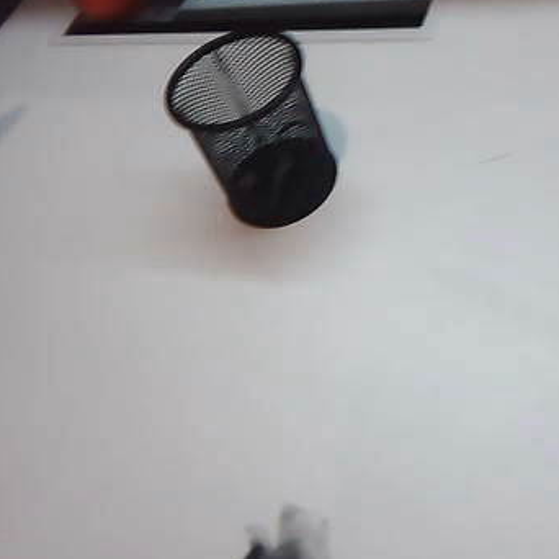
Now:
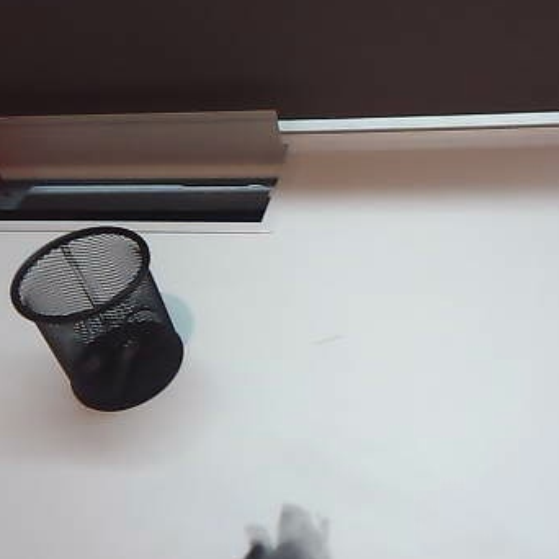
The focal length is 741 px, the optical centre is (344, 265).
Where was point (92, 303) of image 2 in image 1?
[244, 112]
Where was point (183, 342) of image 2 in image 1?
[337, 160]
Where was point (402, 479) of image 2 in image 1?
out of view
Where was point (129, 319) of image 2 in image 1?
[283, 134]
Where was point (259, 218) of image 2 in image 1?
[418, 22]
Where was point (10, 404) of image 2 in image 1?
[171, 218]
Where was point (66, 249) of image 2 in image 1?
[217, 54]
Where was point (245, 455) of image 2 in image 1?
[403, 277]
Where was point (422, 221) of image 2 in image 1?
out of view
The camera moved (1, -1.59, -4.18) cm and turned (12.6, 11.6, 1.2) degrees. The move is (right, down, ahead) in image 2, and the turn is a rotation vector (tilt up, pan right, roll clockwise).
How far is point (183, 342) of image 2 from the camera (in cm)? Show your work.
Match in image 1: (337, 160)
Lens distortion: small
With the camera's turn undone = (337, 160) rotated by (-12.6, -11.6, -1.2) degrees = (184, 326)
Parallax in y = 326 − 342 = -16 px
Pixels from centre = 326 − 265 = 61 px
Depth = (focal length × move down − pixels from centre × move ahead) / parallax = (741 × (-1.59) − 61 × (-4.18)) / (-16) = (-1178.19 − (-254.98)) / (-16) = -923.21 / (-16) = 57.7 cm
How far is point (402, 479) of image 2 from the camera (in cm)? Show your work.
Match in image 1: out of view, so can't triangulate
Depth ≈ 45.9 cm
